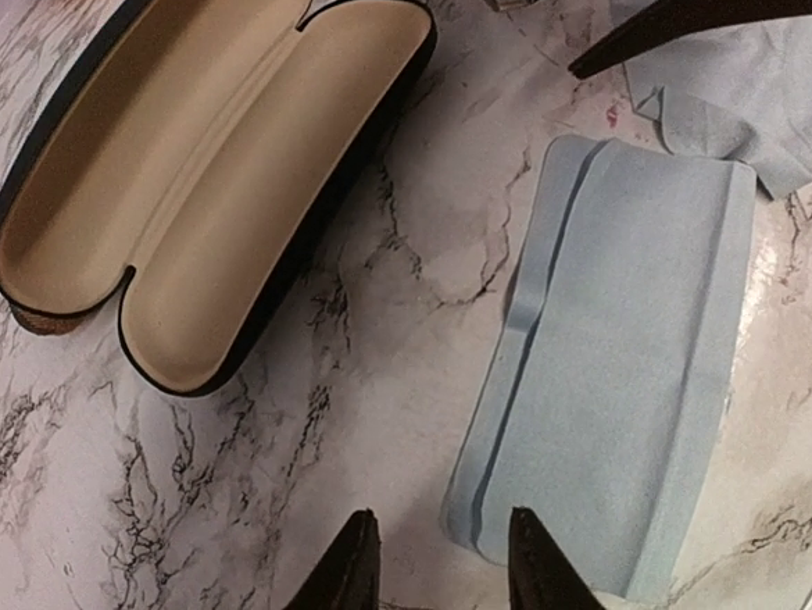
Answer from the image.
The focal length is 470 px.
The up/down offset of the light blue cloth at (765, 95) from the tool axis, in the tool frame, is 0.095 m up.
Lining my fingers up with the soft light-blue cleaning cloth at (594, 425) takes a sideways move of 0.044 m to the right.
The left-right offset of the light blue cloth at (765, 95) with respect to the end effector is 0.125 m to the right.
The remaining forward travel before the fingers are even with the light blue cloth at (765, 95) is 0.097 m.
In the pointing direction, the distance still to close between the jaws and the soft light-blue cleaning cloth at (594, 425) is 0.035 m.
